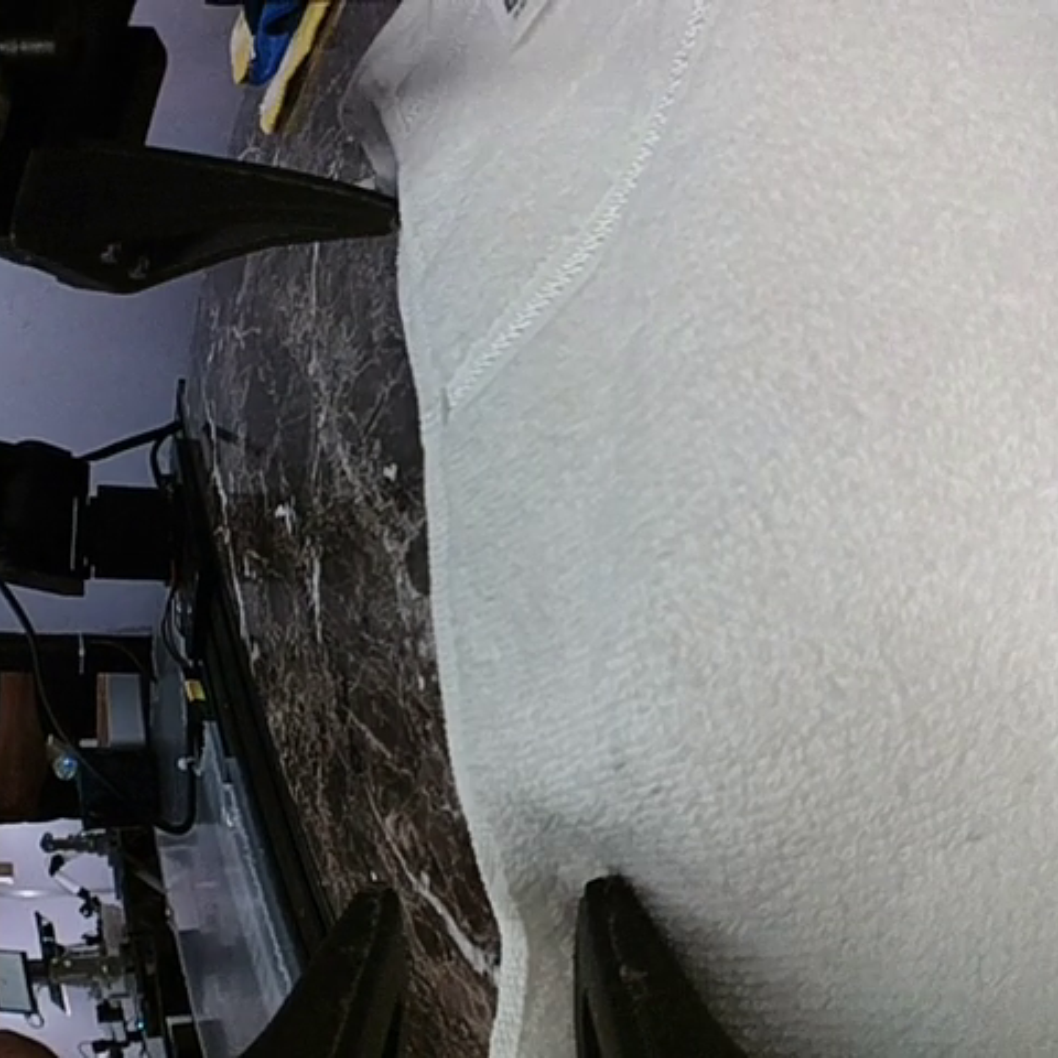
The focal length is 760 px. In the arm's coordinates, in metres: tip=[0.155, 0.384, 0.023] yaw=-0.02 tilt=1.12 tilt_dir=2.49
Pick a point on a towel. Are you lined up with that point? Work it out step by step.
Towel: at (810, 307)
Where the gripper would land if it went straight down: (590, 889)
Gap right in the picture ≈ 0.041 m
Gap up in the picture ≈ 0.074 m
Picture right, in the arm's axes = (cos(yaw), sin(yaw)) = (cos(-0.02), sin(-0.02)) = (1.000, -0.020)
Picture up, in the arm's axes = (-sin(yaw), cos(yaw)) = (0.020, 1.000)
Move = gap right × picture right + gap up × picture up = 0.041 × (1.000, -0.020) + 0.074 × (0.020, 1.000) = (0.042, 0.073) m
Target = tip + move = (0.155, 0.384) + (0.042, 0.073) = (0.197, 0.457) m
Distance to move = √(0.042² + 0.073²) = 0.084 m
Lined up (within 0.02 m)? 0.084 ≥ 0.02, so no
